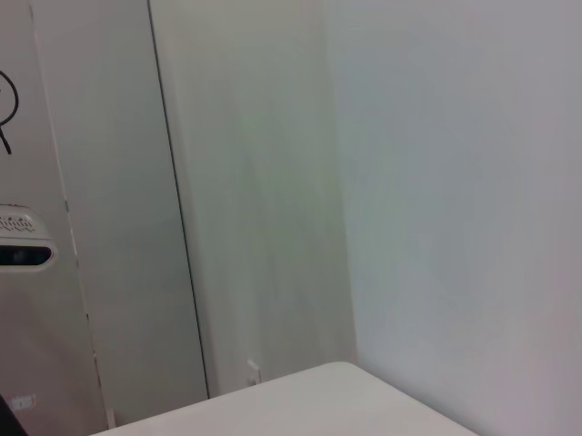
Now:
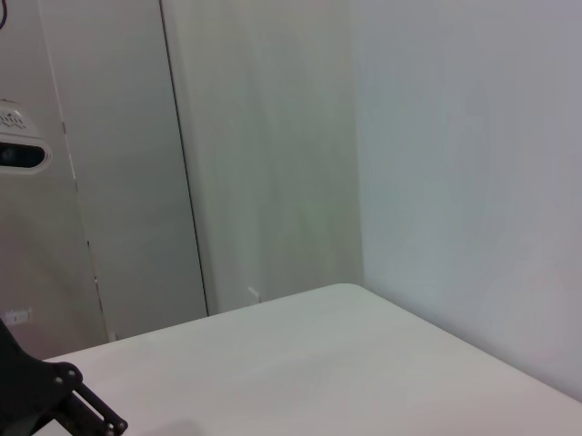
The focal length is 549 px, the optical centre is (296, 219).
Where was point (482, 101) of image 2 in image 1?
[453, 187]
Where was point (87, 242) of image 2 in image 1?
[87, 318]
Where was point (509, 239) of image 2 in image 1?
[488, 316]
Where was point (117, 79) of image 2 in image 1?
[119, 158]
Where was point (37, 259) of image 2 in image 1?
[37, 336]
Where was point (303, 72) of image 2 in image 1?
[294, 152]
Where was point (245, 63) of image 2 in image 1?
[240, 142]
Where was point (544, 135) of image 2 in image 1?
[510, 220]
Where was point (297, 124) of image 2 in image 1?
[290, 200]
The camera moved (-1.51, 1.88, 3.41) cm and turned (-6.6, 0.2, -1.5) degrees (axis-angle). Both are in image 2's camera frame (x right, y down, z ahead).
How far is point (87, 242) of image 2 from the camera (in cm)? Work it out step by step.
Match in image 1: (87, 318)
Lens distortion: small
Without the rotation = (87, 318) rotated by (6.6, -0.2, 1.5) degrees = (86, 248)
Disparity in y = 248 - 242 = 6 px, too small to triangulate
Estimated depth ~ 193.1 cm
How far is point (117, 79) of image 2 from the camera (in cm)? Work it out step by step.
Match in image 1: (119, 158)
Lens distortion: small
Without the rotation = (119, 158) rotated by (6.6, -0.2, 1.5) degrees = (116, 88)
Disparity in y = 88 - 79 = 9 px, too small to triangulate
Estimated depth ~ 187.0 cm
